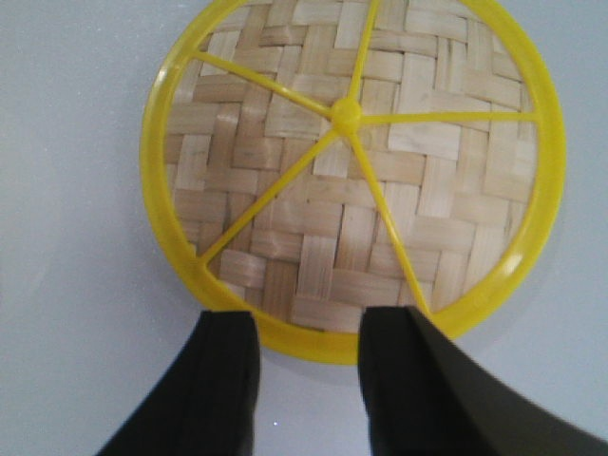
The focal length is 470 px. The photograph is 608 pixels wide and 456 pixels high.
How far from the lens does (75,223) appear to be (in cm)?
26.3

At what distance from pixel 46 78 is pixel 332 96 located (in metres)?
0.178

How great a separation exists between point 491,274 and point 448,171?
53 mm

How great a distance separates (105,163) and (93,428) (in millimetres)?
141

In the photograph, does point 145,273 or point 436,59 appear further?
point 145,273

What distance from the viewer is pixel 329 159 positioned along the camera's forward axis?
0.727ft

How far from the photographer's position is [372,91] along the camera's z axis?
0.227 m

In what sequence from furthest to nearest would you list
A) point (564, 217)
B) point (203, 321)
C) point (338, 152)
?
point (564, 217), point (338, 152), point (203, 321)

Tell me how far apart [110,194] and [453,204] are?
0.185 meters

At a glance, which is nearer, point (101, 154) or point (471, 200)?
point (471, 200)

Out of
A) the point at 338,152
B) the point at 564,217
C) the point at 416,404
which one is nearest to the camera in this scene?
the point at 416,404

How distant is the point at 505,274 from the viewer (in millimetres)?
225

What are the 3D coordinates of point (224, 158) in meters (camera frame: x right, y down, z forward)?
(-0.038, -0.029, 0.233)

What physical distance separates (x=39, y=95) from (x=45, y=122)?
0.018 meters

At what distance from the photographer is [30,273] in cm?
25.9

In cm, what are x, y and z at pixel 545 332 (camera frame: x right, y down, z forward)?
(12.3, 5.8, 23.8)

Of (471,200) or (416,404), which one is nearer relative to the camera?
(416,404)

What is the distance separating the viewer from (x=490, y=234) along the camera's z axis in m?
0.224

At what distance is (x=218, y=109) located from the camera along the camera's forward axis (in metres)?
0.240

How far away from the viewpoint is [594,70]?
263 millimetres

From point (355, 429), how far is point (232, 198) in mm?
130

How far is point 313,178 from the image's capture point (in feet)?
0.728

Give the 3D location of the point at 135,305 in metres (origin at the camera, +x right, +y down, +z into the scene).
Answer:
(-0.089, 0.047, 0.252)
